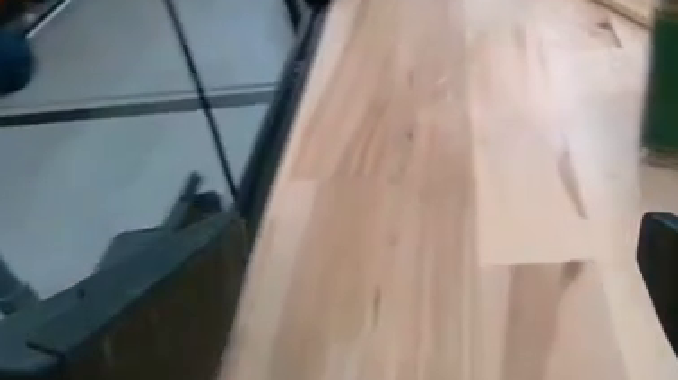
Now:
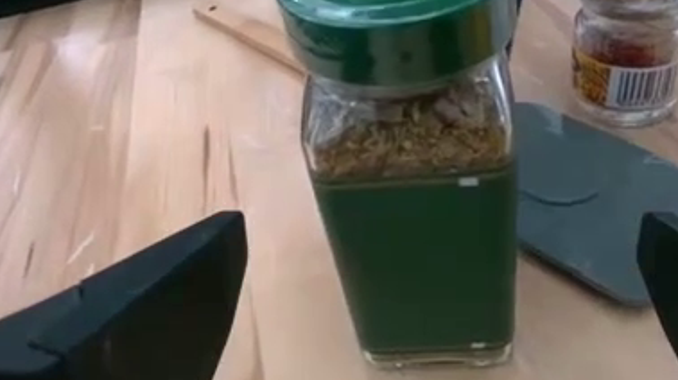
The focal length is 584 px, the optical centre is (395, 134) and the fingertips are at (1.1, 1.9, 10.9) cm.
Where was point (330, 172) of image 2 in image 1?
[668, 10]
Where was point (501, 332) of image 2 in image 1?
out of view
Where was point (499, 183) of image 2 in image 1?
out of view
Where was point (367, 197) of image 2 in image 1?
out of view
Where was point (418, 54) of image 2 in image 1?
out of view
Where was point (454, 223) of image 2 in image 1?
out of view
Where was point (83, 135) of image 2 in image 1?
[431, 17]
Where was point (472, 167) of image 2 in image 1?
out of view
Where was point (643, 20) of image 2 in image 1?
out of view
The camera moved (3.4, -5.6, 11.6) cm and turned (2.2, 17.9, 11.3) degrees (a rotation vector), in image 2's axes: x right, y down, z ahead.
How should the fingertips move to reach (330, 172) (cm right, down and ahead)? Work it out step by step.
Match in image 1: (668, 10)
Lens distortion: small
With the camera's turn undone = (668, 10) rotated by (-2.2, -17.9, -11.3) degrees = (444, 13)
Shift in y = 13 - 172 = -159 px
Pixels from centre = 13 - 134 = -121 px
Depth = (focal length * move down - pixels from centre * move ahead) / shift = (584 * (-5.6) - (-121) * 11.6) / (-159) = (-3270.4 - (-1403.6)) / (-159) = -1866.8 / (-159) = 11.7 cm
Right of the camera = (x - centre x) * depth / focal length = (330 - 395) * 11.7 / 584 = -1.3 cm
Down from the camera = (y - centre y) * depth / focal length = (172 - 134) * 11.7 / 584 = 0.8 cm
Offset = (right, down, depth) - fingertips = (-1.3, 0.8, 11.7) - (1.1, 1.9, 10.9) = (-2.4, -1.1, 0.8) cm
Between the fingers? maybe
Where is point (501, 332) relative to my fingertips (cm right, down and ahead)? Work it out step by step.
Match in image 1: out of view, so can't triangulate
Estimated depth ~ 15.0 cm
Right of the camera = (x - centre x) * depth / focal length = (501 - 395) * 15.0 / 584 = 2.7 cm
Down from the camera = (y - centre y) * depth / focal length = (332 - 134) * 15.0 / 584 = 5.1 cm
Offset = (right, down, depth) - fingertips = (2.7, 5.1, 15.0) - (1.1, 1.9, 10.9) = (1.6, 3.2, 4.1) cm
Between the fingers? no
